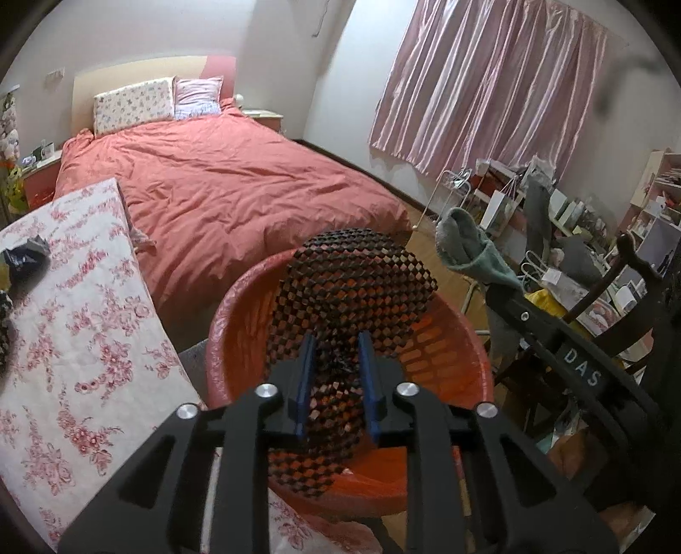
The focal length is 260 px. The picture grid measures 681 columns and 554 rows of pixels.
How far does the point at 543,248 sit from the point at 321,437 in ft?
3.784

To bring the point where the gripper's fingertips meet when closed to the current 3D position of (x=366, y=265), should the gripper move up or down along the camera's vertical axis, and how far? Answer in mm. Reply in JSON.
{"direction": "up", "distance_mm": 41}

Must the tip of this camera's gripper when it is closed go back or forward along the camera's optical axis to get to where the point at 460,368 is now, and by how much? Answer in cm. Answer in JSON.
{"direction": "forward", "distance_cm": 12.4}

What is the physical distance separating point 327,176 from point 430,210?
1431mm

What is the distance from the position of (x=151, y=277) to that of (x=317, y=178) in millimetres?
772

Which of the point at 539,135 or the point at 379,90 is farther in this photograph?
the point at 379,90

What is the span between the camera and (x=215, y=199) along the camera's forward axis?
2.402ft

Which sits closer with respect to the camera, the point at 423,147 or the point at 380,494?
the point at 380,494

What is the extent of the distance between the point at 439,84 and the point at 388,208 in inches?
63.05

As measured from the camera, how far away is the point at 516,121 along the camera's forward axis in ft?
4.580

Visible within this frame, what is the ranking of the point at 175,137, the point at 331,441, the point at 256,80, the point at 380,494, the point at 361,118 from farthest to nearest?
the point at 361,118 → the point at 256,80 → the point at 175,137 → the point at 380,494 → the point at 331,441

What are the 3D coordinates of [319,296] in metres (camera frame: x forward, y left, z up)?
(0.120, 0.010, -0.008)

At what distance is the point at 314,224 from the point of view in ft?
2.556

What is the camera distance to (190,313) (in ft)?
1.757

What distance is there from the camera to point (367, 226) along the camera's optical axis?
37.61 inches

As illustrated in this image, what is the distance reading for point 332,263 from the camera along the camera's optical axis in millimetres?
123

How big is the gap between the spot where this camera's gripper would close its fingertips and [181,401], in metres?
0.110

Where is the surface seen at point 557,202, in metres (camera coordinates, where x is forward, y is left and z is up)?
(1.260, -1.467, 0.511)

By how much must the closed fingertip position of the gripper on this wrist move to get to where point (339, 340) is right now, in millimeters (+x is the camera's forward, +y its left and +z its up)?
(-12, 1, 6)

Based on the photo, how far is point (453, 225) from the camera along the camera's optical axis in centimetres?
14.3

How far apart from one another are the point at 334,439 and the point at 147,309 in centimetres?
17.2

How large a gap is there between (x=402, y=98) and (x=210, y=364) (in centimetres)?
252.1

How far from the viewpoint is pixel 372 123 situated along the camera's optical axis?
7.462 ft

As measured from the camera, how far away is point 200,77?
143.5 cm

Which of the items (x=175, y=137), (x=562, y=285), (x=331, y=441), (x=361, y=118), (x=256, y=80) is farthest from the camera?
(x=361, y=118)

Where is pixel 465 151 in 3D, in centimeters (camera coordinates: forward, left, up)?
(174.2, -99.8, 101.4)
